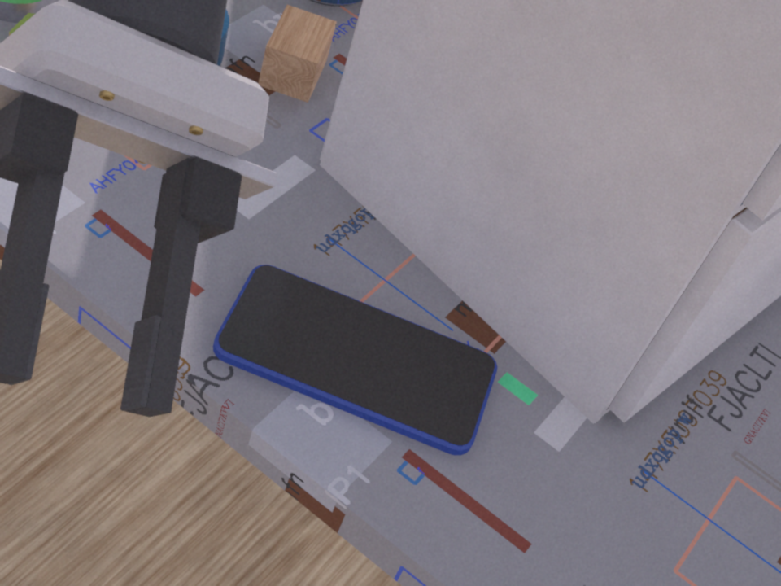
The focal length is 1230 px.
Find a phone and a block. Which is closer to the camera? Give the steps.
Phone: pixel (357, 359), depth ≈ 65.7 cm
Block: pixel (296, 53), depth ≈ 76.9 cm
Comparison: 65.7 < 76.9
Answer: phone
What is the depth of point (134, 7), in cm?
41.3
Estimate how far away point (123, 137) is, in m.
0.423
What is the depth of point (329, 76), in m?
0.813
